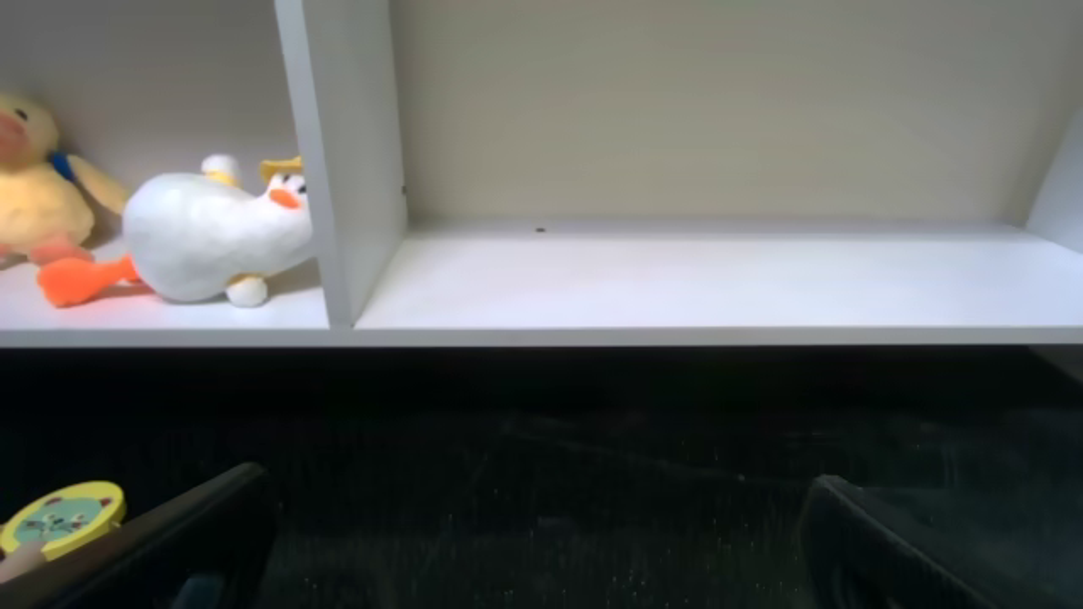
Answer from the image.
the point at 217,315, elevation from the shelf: 0 mm
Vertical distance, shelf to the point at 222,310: 0 mm
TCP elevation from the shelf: 85 mm
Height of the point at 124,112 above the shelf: 91 mm
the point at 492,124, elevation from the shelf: 78 mm
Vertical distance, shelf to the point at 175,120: 84 mm
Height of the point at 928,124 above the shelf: 81 mm
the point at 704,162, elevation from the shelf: 48 mm
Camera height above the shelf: 159 mm
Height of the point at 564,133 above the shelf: 71 mm
